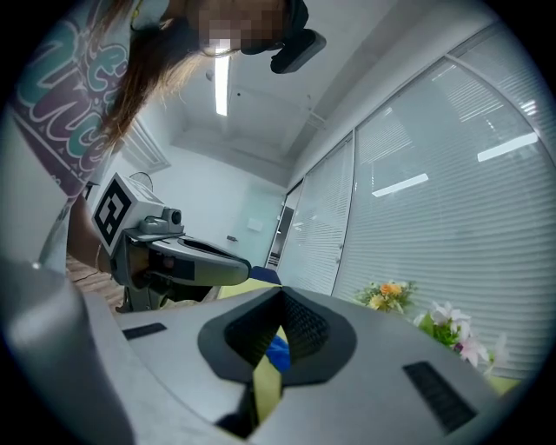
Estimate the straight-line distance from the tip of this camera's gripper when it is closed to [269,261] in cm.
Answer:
266.1

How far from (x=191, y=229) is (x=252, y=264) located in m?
1.395

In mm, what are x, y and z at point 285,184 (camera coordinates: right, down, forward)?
(81, -883, 3004)

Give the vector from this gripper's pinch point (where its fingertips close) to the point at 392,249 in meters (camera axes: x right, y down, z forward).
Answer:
(0.508, 0.069, 0.377)

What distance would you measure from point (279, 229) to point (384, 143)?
2340 millimetres

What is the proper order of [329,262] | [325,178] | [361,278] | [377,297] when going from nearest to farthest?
[377,297]
[361,278]
[329,262]
[325,178]

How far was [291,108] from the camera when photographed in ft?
6.373

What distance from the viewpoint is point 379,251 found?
54.7cm

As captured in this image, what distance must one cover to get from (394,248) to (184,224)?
2980mm

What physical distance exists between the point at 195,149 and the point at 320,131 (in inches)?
109.40

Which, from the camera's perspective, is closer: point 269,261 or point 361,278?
point 361,278

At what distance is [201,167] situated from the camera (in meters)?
2.497

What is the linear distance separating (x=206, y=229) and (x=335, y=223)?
2.340 m

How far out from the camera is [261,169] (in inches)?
113.85

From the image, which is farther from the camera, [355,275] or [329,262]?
[329,262]

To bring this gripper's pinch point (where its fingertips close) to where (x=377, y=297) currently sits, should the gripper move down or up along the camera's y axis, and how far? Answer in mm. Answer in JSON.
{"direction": "down", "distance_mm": 245}

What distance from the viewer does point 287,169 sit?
10.148ft

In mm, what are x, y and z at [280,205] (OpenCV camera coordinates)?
(-39, -368, 2869)

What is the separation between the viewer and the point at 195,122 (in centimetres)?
244.2

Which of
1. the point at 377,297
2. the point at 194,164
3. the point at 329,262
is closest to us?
the point at 377,297

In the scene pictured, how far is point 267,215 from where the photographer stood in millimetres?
2747

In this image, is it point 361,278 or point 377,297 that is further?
point 361,278

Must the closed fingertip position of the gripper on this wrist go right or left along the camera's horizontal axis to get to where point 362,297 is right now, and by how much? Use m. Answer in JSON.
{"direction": "right", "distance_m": 0.358}

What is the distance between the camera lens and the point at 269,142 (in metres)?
2.934

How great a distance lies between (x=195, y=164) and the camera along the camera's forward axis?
8.085 ft

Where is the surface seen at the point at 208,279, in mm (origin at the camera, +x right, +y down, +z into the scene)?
(-68, 53, 105)

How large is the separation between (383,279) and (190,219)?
9.517 feet
